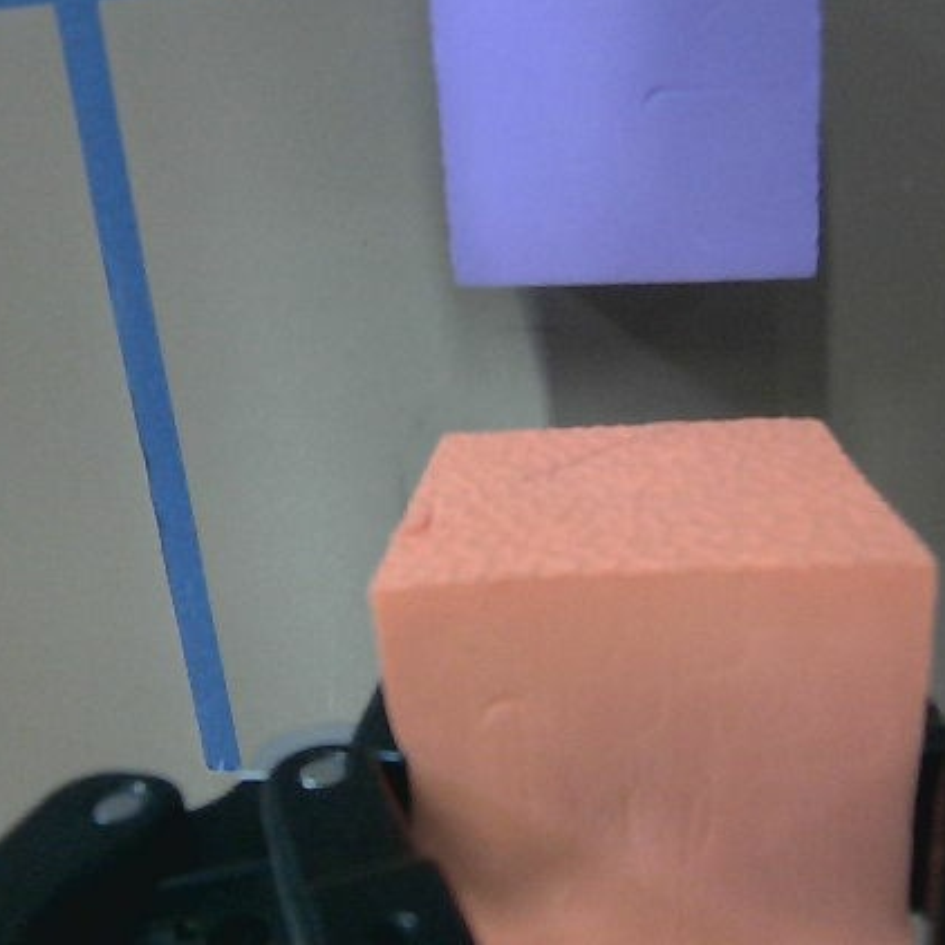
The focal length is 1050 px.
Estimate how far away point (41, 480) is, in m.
0.262
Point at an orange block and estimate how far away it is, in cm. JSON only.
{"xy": [659, 652], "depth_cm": 11.4}
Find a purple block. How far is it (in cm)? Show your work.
Position in the image: (632, 83)
Endpoints: (436, 90), (819, 80)
Size in pixels = √((819 − 436)² + (90 − 80)²) = 383 px
True size ≈ 6.0 cm
Depth = focal length × true size / size in pixels = 1050 × 6.0 / 383 = 16.4 cm
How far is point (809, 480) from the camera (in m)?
0.136
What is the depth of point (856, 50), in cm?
21.6
